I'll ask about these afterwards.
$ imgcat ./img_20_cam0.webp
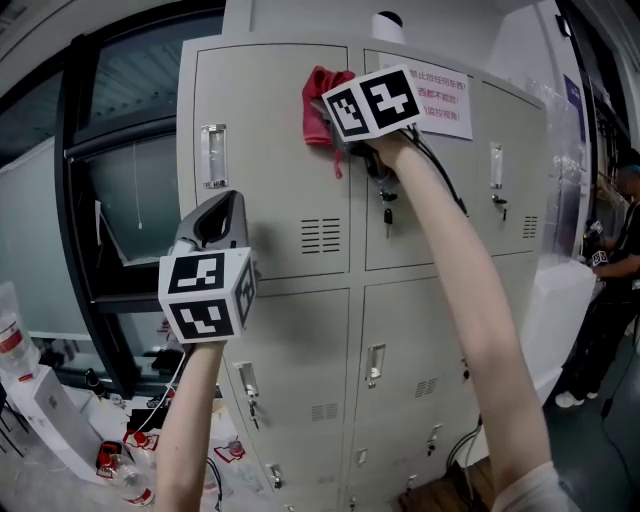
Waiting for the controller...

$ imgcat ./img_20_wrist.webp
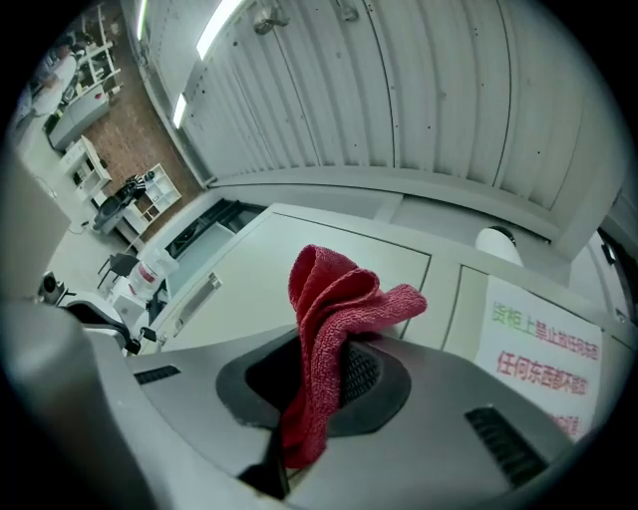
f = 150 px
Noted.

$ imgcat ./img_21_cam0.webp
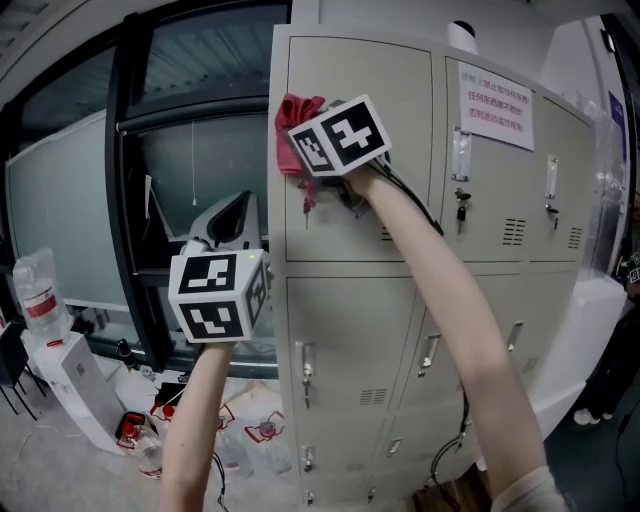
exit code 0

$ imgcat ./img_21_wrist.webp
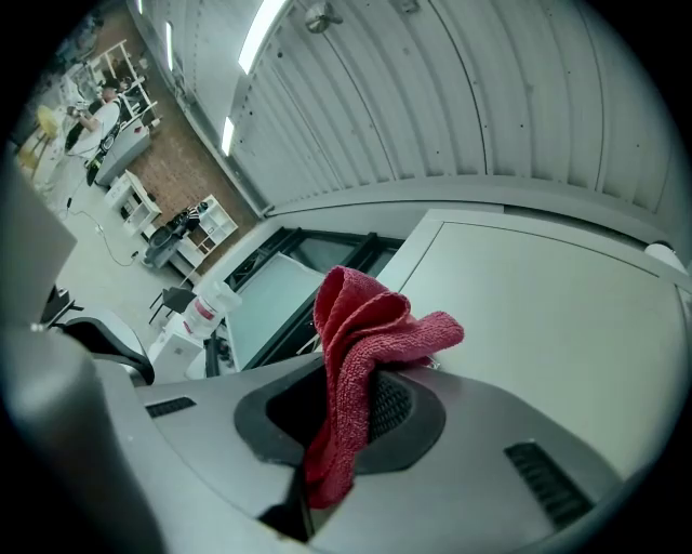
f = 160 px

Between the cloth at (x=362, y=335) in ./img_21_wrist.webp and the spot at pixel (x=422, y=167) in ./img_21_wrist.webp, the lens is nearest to the cloth at (x=362, y=335) in ./img_21_wrist.webp.
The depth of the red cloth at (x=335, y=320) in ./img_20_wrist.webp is 7.4 cm.
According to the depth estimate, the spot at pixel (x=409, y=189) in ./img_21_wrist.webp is 113.8 cm from the camera.
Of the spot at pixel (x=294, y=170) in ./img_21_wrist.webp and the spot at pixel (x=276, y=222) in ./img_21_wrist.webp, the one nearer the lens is the spot at pixel (x=294, y=170) in ./img_21_wrist.webp.
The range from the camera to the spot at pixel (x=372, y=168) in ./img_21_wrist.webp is 134.7 cm.
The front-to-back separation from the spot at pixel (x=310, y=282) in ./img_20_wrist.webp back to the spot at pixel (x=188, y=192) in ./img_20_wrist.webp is 302.5 cm.
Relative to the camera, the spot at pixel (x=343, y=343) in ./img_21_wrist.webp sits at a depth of 8.2 cm.
